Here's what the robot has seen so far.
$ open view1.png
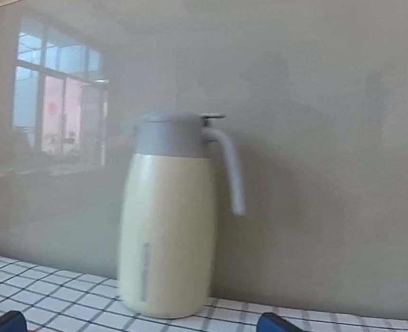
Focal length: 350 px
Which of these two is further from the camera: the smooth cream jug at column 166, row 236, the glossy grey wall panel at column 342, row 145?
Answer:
glossy grey wall panel
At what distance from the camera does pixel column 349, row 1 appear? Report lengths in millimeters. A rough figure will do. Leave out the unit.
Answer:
520
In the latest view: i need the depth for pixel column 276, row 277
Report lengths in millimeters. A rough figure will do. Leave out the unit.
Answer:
540
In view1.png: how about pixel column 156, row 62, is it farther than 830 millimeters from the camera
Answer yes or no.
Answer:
No
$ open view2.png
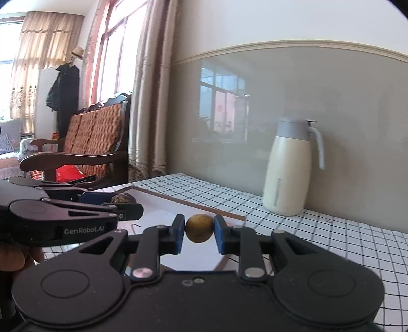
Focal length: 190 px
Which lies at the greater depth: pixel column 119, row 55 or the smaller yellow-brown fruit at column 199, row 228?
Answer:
pixel column 119, row 55
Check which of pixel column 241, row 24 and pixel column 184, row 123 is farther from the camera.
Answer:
pixel column 184, row 123
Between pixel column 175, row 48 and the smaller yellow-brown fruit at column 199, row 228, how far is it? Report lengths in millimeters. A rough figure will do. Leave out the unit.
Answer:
1021
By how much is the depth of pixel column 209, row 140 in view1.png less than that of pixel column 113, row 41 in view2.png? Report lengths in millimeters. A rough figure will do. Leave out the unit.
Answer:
1126
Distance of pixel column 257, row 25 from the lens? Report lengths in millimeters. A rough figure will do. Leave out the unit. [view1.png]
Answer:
549
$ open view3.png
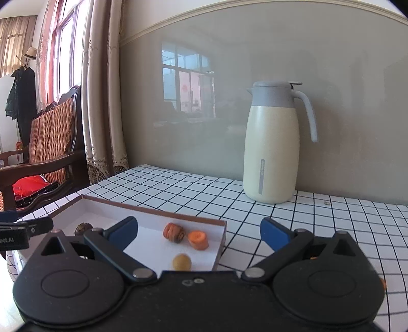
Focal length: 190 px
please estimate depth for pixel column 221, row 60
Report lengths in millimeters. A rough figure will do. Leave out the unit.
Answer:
488
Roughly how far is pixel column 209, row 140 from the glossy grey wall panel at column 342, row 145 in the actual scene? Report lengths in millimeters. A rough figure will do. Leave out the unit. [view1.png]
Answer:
215
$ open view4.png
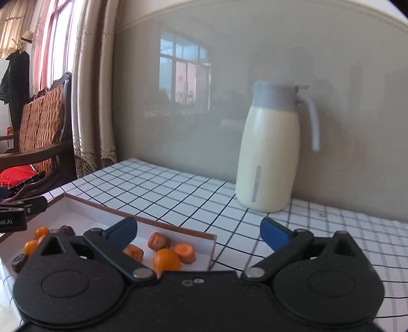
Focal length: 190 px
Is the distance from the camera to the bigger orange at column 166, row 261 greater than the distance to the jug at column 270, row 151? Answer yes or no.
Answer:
No
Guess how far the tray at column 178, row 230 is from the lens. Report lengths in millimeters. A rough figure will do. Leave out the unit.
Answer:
278
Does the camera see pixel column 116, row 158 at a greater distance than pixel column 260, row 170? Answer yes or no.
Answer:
Yes
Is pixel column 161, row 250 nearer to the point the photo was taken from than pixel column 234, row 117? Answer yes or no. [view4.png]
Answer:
Yes
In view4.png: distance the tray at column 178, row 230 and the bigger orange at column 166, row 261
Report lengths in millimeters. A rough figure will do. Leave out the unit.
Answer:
59
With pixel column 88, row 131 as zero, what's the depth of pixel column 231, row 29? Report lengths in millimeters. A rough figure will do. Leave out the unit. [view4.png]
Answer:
-230
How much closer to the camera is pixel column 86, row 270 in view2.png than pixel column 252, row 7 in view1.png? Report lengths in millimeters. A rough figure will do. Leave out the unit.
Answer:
499
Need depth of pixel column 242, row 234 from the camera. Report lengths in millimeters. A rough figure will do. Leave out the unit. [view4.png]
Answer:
333
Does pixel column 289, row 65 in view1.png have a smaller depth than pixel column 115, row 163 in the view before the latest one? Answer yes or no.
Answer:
Yes
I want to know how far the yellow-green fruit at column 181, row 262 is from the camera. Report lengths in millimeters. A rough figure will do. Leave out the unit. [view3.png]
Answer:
234
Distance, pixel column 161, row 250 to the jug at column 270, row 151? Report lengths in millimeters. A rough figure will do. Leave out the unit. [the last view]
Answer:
264
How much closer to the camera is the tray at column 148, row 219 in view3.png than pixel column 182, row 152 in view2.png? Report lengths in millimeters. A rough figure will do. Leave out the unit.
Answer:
560
